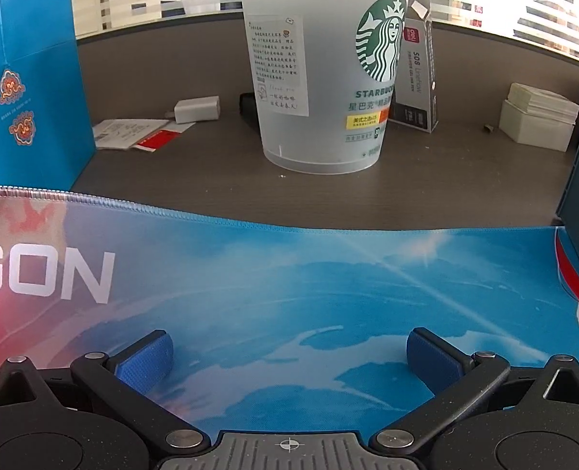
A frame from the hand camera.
Give me the direct distance from the spot at pixel [171, 118] to the spot at pixel [459, 456]. Give it in cm. Use a full sentence. Answer: The distance from the spot at pixel [171, 118] to the spot at pixel [459, 456] is 46.1 cm.
Looking at this photo, what's the depth of the spot at pixel [273, 11]? Give it in cm. Use a full sentence. Answer: From the viewpoint of this photo, the spot at pixel [273, 11] is 21.7 cm away.
What's the camera depth reading for the spot at pixel [183, 256]? Give it in cm. Use a full sentence. Answer: The camera sees the spot at pixel [183, 256] at a depth of 18.9 cm.
which is deeper the spot at pixel [171, 118] or the spot at pixel [333, 74]
Use a full sentence. Answer: Out of the spot at pixel [171, 118] and the spot at pixel [333, 74], the one further from the camera is the spot at pixel [171, 118].
Camera distance of the spot at pixel [94, 72]? Give it in cm. Use a full sentence. Answer: The distance from the camera to the spot at pixel [94, 72] is 40.5 cm.
The spot at pixel [459, 456] — depth? Give it in cm. Use a full sentence. Answer: The camera sees the spot at pixel [459, 456] at a depth of 4.7 cm.
Does the spot at pixel [110, 90] sit beyond the 100 cm mark from the camera? Reply YES or NO. Answer: NO
